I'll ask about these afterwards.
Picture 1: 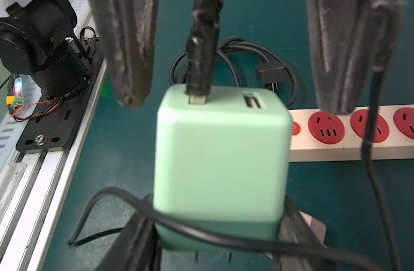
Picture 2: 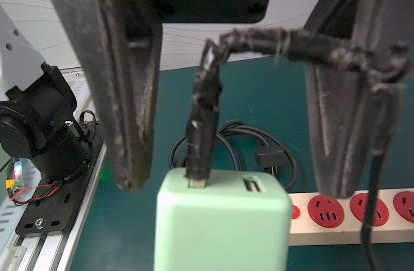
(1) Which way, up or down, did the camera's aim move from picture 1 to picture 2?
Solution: Up.
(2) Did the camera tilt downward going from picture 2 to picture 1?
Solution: Yes.
